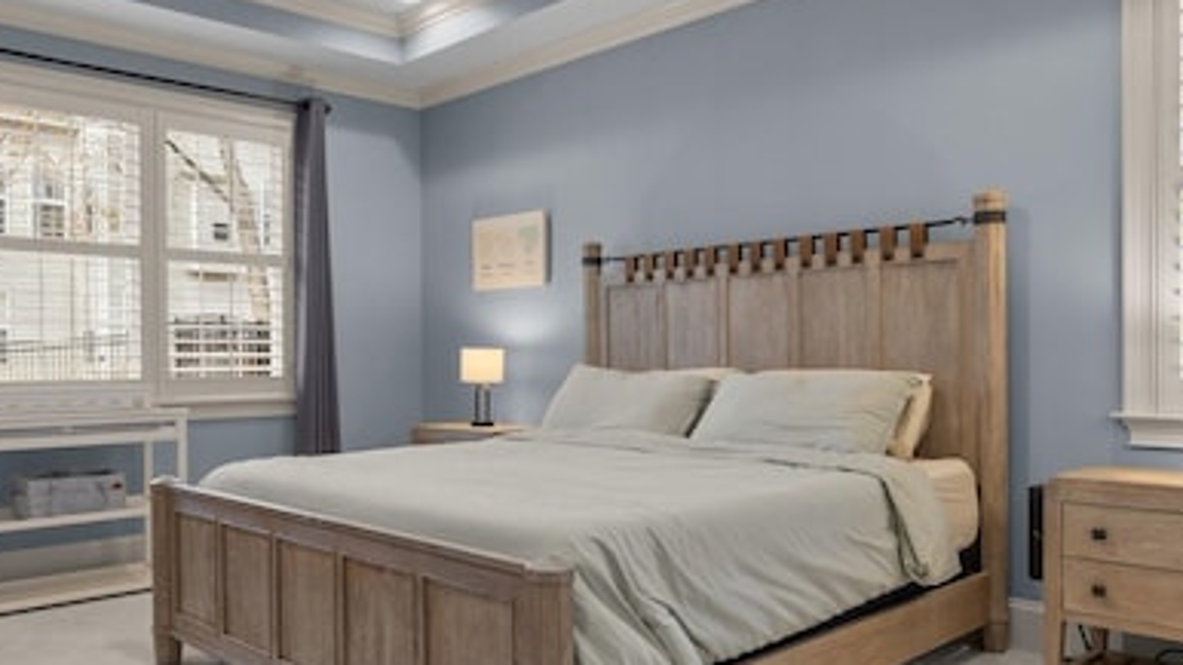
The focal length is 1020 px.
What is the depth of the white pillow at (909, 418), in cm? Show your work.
Edges: (922, 373), (903, 459)
Actual size ~ 30.9 cm
Size in the image = sqrt((922 - 903)**2 + (459 - 373)**2) = 88 px
Distance = focal length * actual size / size in the image = 1020 * 30.9 / 88 = 358.2 cm
